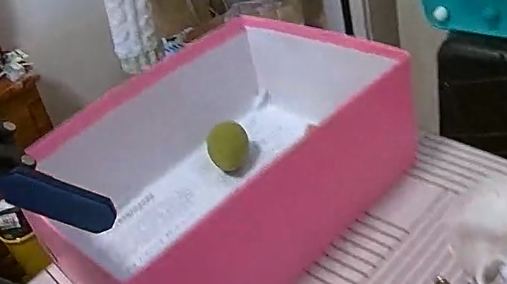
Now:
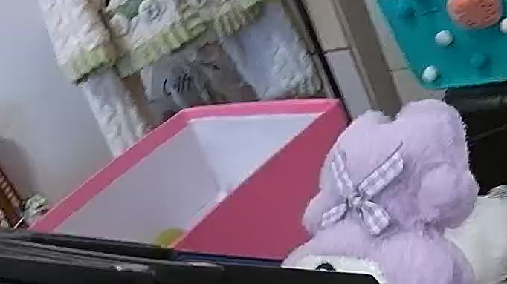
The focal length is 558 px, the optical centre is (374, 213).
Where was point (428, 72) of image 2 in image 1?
[439, 11]
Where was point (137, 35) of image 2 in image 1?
out of view
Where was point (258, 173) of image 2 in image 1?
[345, 108]
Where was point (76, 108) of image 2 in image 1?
out of view
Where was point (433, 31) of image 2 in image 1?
out of view
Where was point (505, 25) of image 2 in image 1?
out of view
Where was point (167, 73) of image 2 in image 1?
out of view
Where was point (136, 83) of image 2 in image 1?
out of view
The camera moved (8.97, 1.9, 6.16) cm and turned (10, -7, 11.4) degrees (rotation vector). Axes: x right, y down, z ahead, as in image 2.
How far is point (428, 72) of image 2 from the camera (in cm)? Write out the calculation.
In image 1: (439, 11)
Lens distortion: too large to triangulate
Depth by eye ≈ 96.6 cm
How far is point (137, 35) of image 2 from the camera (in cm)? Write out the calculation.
In image 1: out of view, so can't triangulate
Depth by eye ≈ 110.5 cm
